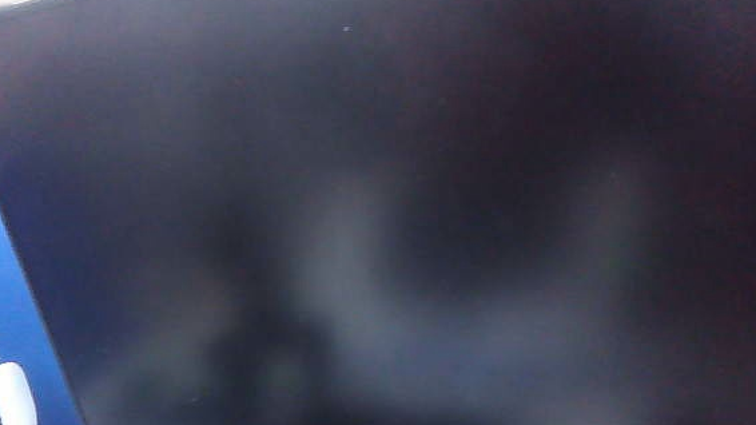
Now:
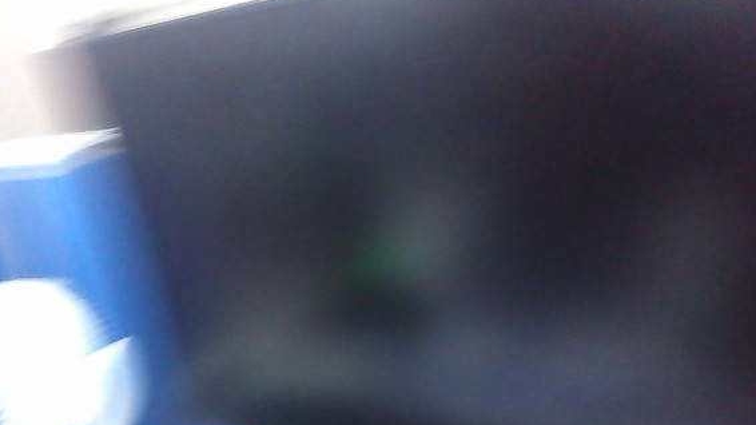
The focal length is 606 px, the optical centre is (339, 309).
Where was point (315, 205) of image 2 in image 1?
[191, 196]
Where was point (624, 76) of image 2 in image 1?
[473, 41]
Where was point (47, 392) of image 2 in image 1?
out of view
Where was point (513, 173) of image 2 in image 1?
[381, 147]
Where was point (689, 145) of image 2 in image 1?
[541, 105]
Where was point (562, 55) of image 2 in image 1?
[413, 23]
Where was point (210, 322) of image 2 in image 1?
[99, 330]
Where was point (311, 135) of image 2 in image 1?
[176, 123]
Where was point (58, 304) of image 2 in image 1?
out of view
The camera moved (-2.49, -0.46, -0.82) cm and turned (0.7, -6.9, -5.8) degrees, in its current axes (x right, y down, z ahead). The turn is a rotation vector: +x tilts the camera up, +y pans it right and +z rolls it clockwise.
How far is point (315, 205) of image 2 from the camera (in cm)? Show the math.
Match in image 1: (191, 196)
Lens distortion: small
With the camera's turn undone = (191, 196) rotated by (-0.7, 6.9, 5.8) degrees = (278, 195)
Parallax in x = 278 − 315 = -37 px
Pixels from centre = 278 − 339 = -61 px
Depth = (focal length × move right − pixels from centre × move ahead) ÷ parallax = (606 × (-2.49) − (-61) × (-0.82)) ÷ (-37) = (-1508.94 − 50.02) ÷ (-37) = -1558.96 ÷ (-37) = 42.1 cm
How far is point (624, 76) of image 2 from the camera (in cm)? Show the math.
Match in image 1: (473, 41)
Lens distortion: small
With the camera's turn undone = (473, 41) rotated by (-0.7, 6.9, 5.8) degrees = (578, 59)
Parallax in x = 578 − 624 = -46 px
Pixels from centre = 578 − 339 = 239 px
Depth = (focal length × move right − pixels from centre × move ahead) ÷ parallax = (606 × (-2.49) − 239 × (-0.82)) ÷ (-46) = (-1508.94 − (-195.98)) ÷ (-46) = -1312.96 ÷ (-46) = 28.5 cm
